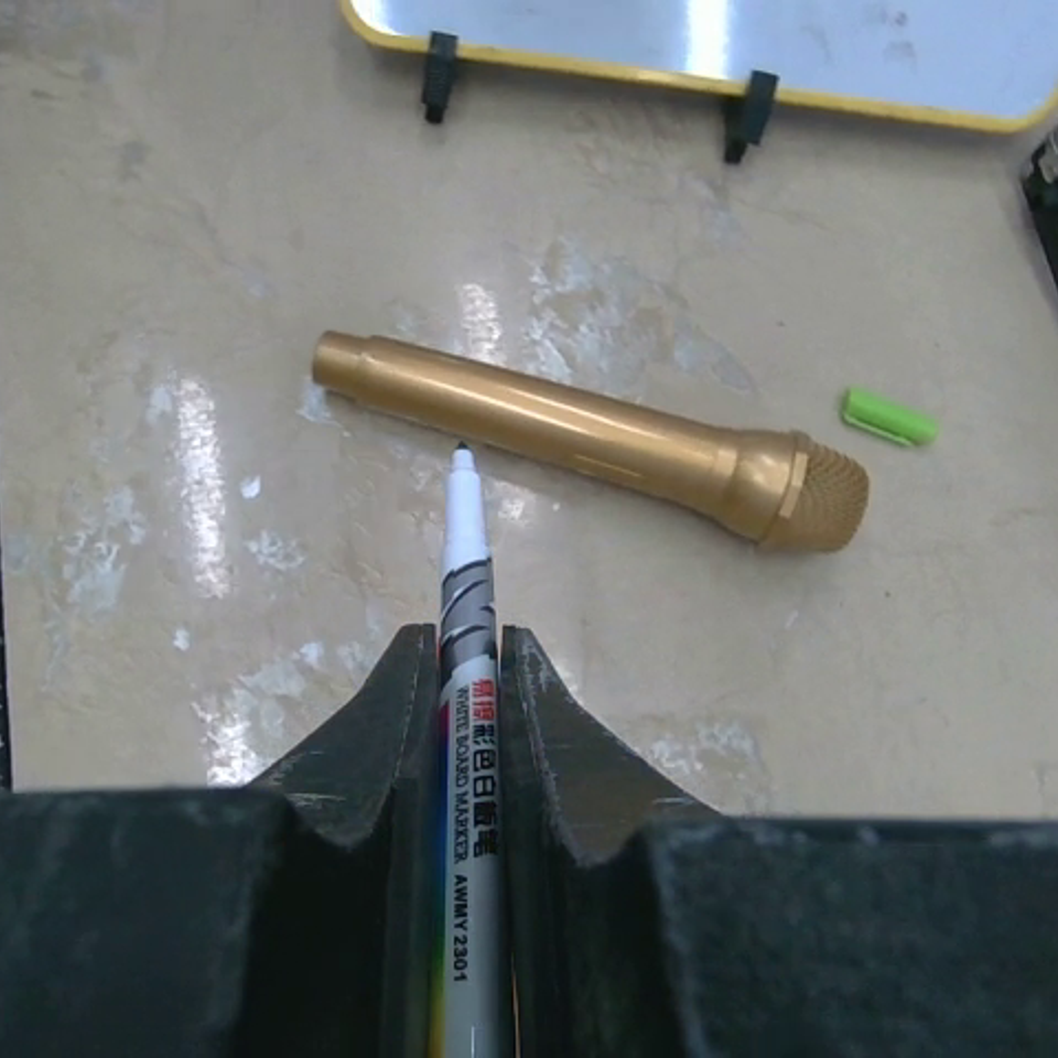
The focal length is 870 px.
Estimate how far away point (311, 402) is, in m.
0.386
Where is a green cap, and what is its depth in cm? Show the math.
Location: (867, 408)
Edge pixels: (843, 401), (935, 437)
Span in the image = √((935 − 843)² + (437 − 401)²) = 99 px
Physical span ≈ 4.4 cm
Distance from the camera = focal length × physical span / span in the image = 870 × 4.4 / 99 = 38.7 cm
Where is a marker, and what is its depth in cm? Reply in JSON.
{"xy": [474, 1003], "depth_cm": 10.3}
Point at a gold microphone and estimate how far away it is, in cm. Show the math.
Location: (787, 494)
Edge pixels: (321, 384), (864, 508)
Span in the image = √((864 − 321)² + (508 − 384)²) = 557 px
Physical span ≈ 22.7 cm
Distance from the camera = focal length × physical span / span in the image = 870 × 22.7 / 557 = 35.5 cm
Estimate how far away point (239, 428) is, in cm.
38.1
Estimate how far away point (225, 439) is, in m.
0.380
